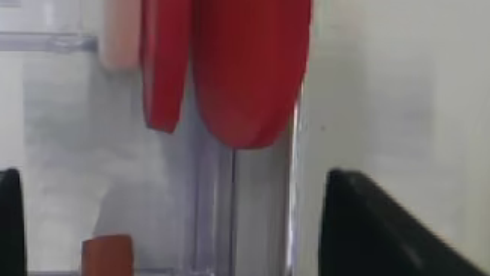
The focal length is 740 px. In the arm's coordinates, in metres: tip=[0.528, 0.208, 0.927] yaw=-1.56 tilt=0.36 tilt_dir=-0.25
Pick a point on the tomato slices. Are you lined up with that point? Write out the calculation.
Tomato slices: pixel (228, 23)
Where the gripper would land: (139, 115)
Gap right in the image ≈ 0.024 m
Gap up in the image ≈ 0.027 m
Image right, in the arm's axes = (cos(yaw), sin(yaw)) = (cos(-1.56), sin(-1.56)) = (0.011, -1.000)
Image up, in the arm's axes = (-sin(yaw), cos(yaw)) = (1.000, 0.011)
Move = gap right * image right + gap up * image up = 0.024 * (0.011, -1.000) + 0.027 * (1.000, 0.011) = (0.027, -0.024) m
Goal = tip + move = (0.528, 0.208) + (0.027, -0.024) = (0.555, 0.184) m
Length of the move = sqrt(0.027^2 + (-0.024)^2) = 0.036 m
Lined up (within 0.02 m)? 0.036 >= 0.02, so no
